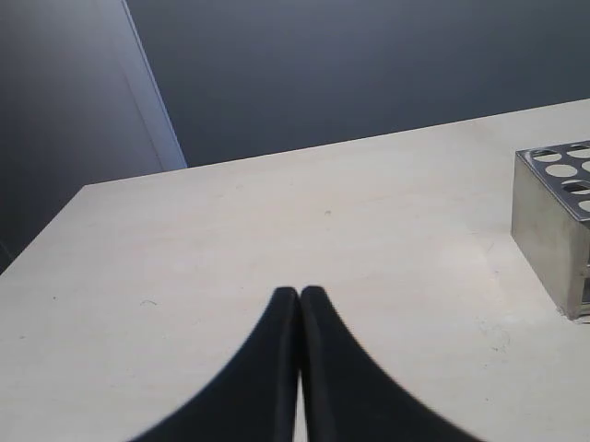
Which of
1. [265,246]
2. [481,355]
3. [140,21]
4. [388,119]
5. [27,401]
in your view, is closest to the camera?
[481,355]

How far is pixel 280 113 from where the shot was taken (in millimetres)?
1037

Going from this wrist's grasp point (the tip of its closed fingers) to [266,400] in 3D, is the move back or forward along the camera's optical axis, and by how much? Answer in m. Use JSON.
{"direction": "back", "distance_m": 0.051}

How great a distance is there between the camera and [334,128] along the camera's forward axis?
3.479 ft

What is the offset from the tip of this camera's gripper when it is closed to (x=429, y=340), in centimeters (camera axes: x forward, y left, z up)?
(22.9, -10.2, -7.5)

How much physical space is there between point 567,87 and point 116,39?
96.8 cm

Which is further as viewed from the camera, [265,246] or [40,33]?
[40,33]

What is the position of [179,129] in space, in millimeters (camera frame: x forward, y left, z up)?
(1058, 265, 166)

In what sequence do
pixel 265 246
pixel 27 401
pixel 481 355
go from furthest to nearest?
pixel 265 246 > pixel 27 401 > pixel 481 355

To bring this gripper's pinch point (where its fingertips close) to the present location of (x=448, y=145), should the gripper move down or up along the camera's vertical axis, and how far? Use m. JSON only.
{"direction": "up", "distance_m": 0.109}

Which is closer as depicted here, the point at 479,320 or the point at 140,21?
the point at 479,320

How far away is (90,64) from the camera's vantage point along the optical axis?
38.47 inches

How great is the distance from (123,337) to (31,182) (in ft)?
2.900

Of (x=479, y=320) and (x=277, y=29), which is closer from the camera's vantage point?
(x=479, y=320)

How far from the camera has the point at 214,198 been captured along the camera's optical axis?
63.1 cm

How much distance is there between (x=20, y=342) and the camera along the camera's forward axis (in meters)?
0.444

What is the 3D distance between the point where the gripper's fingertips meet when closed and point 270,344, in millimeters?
34

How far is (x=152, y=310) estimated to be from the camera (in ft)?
1.465

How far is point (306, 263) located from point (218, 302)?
95 millimetres

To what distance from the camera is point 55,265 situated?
555 millimetres

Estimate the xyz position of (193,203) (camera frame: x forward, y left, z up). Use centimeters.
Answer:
(62.7, 13.9, -0.5)

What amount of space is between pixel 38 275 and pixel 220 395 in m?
0.557

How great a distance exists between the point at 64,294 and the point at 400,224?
0.374m

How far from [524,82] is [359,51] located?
37.1 cm

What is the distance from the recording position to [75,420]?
35.0 centimetres

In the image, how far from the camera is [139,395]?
36.0 cm

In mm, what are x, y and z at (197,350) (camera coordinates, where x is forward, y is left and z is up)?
(388, 81, -128)
